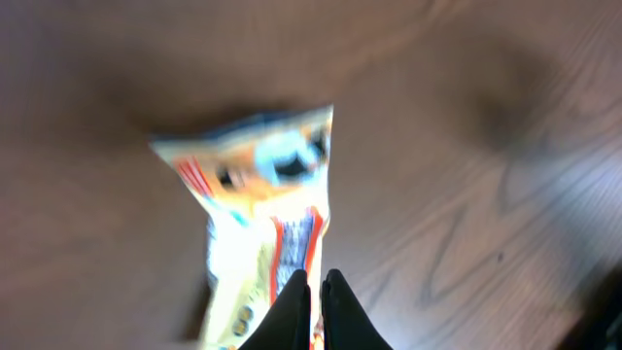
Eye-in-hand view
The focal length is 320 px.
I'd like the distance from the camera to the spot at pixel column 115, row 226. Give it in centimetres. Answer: 24.5 cm
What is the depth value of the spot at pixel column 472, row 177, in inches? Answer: 13.3 in
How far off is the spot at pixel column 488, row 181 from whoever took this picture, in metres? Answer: 0.343 m
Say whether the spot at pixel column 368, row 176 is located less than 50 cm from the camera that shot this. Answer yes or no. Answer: yes
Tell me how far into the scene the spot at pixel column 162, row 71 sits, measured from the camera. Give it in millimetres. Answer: 265 mm
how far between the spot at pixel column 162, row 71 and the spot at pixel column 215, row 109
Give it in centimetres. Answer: 5.3 cm
